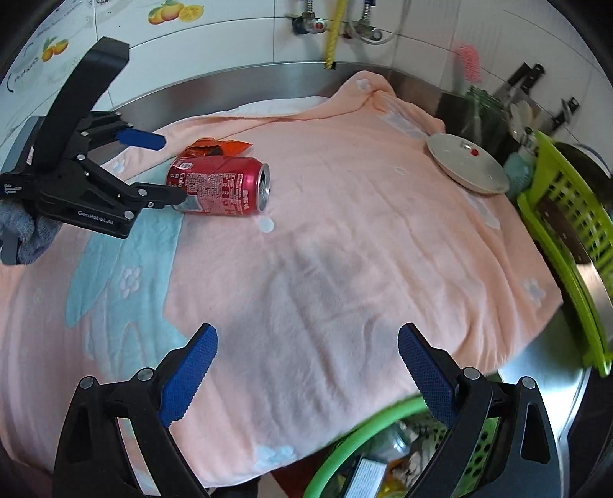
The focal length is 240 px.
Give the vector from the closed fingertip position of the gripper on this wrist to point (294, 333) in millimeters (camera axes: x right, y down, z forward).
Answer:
(-11, 24, 61)

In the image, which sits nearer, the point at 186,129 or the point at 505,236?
the point at 505,236

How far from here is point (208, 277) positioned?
0.705 feet

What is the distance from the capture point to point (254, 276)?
218 mm

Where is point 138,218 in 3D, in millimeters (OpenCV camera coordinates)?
(-223, -57, 252)

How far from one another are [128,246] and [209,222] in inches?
4.39

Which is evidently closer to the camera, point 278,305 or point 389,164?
point 278,305

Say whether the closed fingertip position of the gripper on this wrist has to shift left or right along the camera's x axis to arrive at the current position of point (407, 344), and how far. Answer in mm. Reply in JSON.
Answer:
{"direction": "right", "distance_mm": 47}

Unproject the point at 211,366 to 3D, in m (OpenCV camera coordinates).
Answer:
(-0.078, 0.087, 0.170)

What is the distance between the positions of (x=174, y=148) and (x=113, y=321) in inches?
11.58

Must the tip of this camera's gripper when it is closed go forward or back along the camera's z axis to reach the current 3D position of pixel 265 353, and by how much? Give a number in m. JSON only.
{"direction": "forward", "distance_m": 0.051}

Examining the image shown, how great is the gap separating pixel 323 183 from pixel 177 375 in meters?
0.273

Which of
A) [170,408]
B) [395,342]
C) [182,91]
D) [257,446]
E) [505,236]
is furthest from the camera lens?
[182,91]

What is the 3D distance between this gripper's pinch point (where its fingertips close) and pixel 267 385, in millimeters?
78

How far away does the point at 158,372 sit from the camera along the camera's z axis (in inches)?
2.69

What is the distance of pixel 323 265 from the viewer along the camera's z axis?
22.7 centimetres

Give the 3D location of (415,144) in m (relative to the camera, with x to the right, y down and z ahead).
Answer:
(0.206, -0.217, 0.370)

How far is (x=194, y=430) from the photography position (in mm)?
137

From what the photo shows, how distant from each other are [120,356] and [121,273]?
0.097 metres

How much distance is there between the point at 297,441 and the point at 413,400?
0.125 m

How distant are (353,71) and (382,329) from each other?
528 mm

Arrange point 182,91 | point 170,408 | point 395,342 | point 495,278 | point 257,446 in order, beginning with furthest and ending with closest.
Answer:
1. point 182,91
2. point 495,278
3. point 395,342
4. point 257,446
5. point 170,408

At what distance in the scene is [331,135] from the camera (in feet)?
1.200

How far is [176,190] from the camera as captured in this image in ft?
0.540

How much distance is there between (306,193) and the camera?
28.2 centimetres

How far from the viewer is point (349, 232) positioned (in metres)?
0.250
